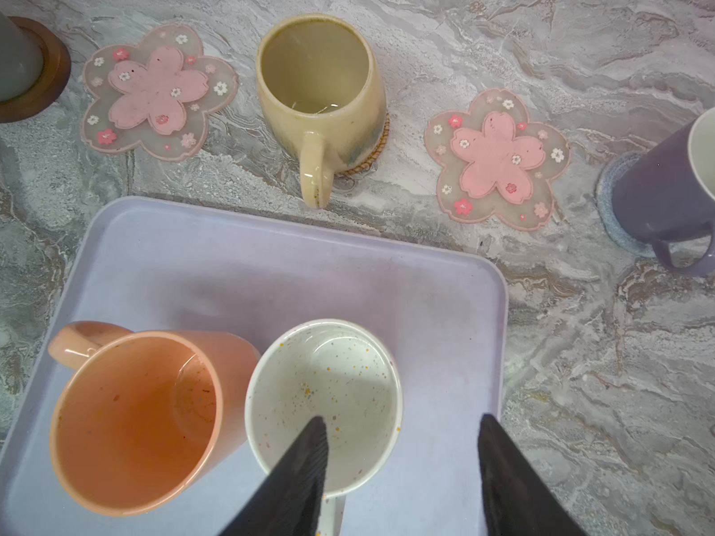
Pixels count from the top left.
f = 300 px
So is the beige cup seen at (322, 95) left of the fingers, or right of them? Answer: My answer: left.
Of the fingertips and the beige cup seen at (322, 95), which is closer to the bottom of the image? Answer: The fingertips are nearer the bottom of the image than the beige cup seen at (322, 95).
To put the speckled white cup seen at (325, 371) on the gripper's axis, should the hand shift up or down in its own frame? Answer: Move down.
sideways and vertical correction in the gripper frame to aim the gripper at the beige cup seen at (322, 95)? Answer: You'd move 7.2 centimetres left and 9.3 centimetres up.
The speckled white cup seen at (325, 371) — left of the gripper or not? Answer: yes
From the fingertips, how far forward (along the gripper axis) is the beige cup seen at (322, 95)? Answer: 24.6 centimetres or so.
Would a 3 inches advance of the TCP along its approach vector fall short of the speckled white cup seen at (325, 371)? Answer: yes
